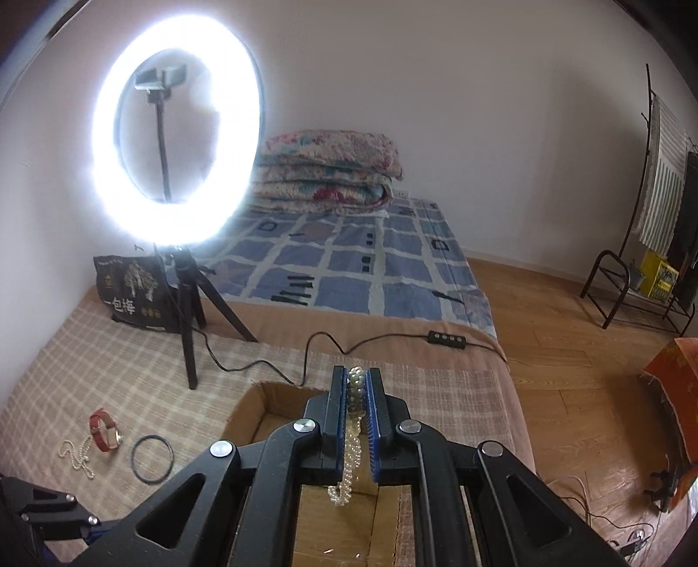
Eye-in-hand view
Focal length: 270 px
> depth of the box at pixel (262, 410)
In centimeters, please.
Maybe 30 centimeters.
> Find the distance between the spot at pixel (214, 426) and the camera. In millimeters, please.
It's roughly 289 millimeters from the lens.
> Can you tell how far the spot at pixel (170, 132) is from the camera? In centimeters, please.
Approximately 18 centimeters.
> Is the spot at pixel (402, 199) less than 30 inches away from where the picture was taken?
no
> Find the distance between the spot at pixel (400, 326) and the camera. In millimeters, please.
I'd estimate 470 millimeters.
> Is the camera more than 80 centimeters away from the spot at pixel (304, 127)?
yes
